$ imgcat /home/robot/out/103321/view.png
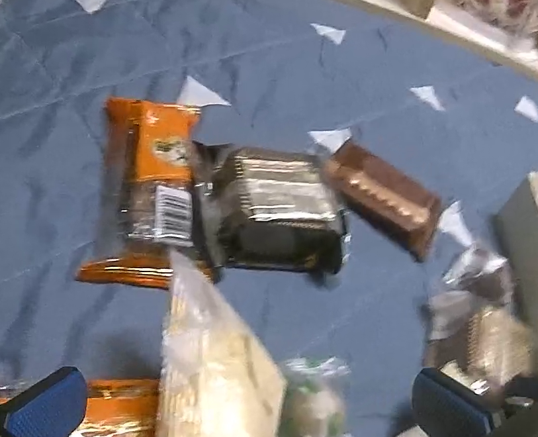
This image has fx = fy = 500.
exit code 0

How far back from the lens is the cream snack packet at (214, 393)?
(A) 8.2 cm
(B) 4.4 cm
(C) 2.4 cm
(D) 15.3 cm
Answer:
(D)
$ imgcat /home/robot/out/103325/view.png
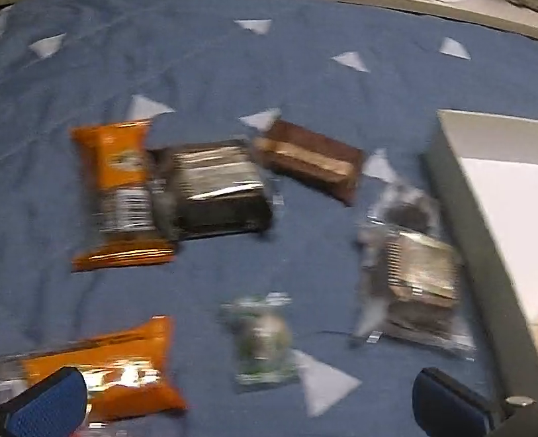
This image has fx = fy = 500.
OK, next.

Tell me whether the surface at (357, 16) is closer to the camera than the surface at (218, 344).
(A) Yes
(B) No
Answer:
(B)
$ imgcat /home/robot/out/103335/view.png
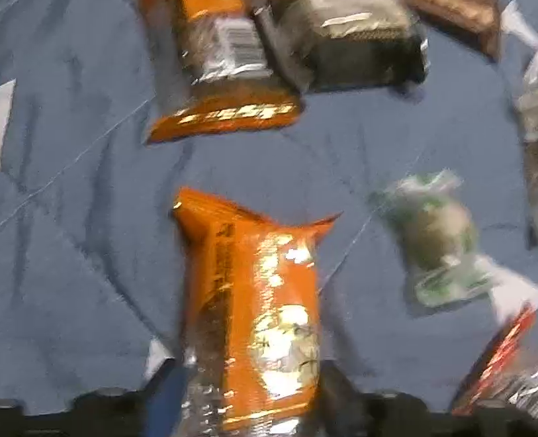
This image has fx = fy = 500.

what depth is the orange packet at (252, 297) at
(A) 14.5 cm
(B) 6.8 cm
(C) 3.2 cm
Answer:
(A)
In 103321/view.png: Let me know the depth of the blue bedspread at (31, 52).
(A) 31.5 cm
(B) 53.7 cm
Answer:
(A)
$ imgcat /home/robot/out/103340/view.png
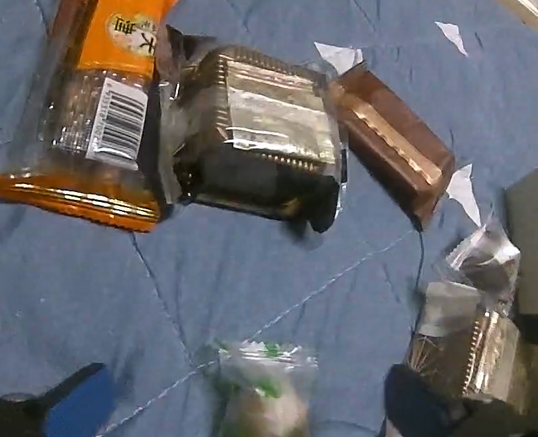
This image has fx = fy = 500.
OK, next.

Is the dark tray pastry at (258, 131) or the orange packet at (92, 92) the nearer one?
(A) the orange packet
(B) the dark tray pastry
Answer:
(A)
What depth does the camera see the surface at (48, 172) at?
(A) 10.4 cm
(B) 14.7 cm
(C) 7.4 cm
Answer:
(B)
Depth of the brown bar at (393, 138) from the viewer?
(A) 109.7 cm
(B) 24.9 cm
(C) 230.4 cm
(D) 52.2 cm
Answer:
(B)
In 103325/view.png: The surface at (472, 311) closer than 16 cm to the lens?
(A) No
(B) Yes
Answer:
(A)
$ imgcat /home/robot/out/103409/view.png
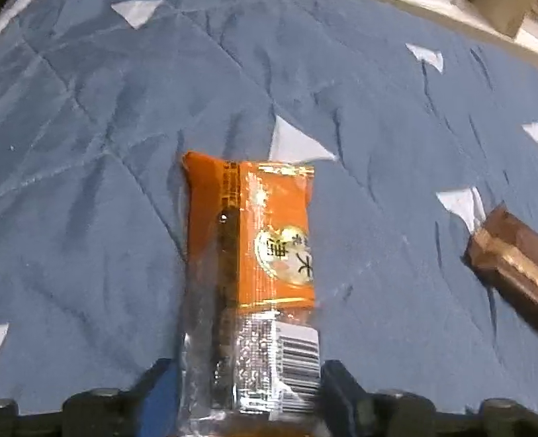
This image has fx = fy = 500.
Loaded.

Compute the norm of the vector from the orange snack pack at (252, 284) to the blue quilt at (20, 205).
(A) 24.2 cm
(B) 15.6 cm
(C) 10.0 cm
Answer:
(C)
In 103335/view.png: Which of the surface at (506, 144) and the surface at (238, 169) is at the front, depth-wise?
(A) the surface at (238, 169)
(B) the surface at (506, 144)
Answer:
(A)
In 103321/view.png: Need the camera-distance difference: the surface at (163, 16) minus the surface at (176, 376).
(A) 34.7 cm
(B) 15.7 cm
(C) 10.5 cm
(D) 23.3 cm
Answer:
(D)
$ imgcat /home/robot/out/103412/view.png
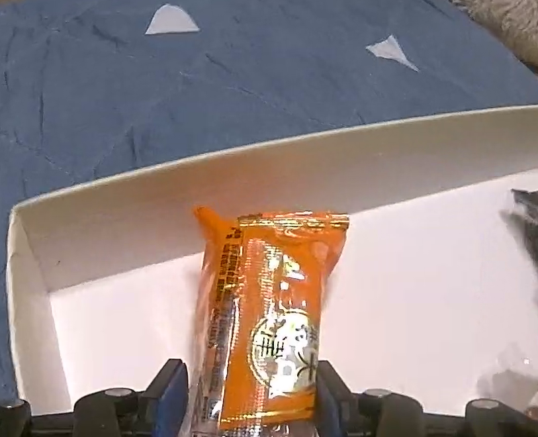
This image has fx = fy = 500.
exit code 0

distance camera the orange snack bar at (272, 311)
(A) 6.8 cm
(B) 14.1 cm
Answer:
(B)
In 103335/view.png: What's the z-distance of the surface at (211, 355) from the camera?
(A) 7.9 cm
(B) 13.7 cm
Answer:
(B)
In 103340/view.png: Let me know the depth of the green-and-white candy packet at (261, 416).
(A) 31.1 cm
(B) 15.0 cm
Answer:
(B)
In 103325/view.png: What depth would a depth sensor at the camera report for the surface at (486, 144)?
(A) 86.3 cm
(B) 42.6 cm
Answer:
(B)
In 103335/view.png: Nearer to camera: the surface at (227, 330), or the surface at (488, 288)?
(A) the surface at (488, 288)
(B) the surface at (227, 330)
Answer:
(B)
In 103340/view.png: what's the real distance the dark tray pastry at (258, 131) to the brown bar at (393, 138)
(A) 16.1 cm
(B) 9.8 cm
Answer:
(B)
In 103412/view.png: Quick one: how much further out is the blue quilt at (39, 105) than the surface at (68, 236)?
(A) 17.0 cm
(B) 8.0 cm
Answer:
(B)
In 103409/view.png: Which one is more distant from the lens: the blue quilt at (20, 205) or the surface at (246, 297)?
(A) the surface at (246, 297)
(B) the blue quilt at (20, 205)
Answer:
(B)
